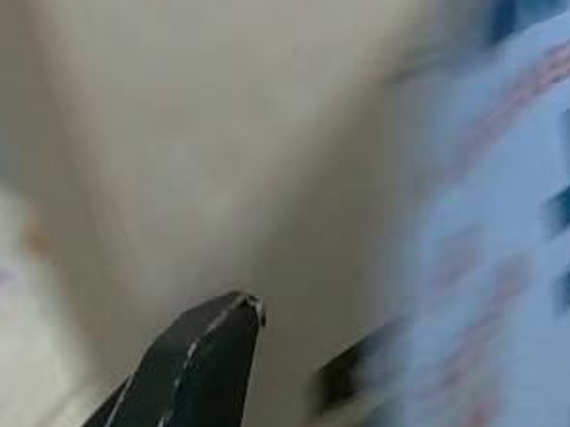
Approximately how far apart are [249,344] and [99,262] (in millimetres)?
23

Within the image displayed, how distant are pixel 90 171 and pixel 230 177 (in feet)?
0.066

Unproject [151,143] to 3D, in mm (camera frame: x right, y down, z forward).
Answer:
(-18, -10, 110)

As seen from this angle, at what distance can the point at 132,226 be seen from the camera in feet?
0.350

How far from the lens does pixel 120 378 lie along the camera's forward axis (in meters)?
0.114

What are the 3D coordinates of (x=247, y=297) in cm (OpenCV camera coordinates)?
(-0.5, 1.1, 10.5)

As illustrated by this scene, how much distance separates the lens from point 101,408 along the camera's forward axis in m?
0.083

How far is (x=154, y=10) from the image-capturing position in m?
0.110

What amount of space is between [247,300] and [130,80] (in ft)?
0.109

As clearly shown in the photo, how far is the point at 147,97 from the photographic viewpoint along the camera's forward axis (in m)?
0.110

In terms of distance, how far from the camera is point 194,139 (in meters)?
0.114

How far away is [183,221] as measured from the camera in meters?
0.113

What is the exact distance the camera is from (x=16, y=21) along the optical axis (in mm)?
103

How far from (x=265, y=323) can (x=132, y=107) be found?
0.120 feet

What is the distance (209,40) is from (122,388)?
52mm

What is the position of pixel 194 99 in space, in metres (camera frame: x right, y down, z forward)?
(-0.013, -0.016, 0.114)

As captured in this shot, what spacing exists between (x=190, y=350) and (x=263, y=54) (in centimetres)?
4.8

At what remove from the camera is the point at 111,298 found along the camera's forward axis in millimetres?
110
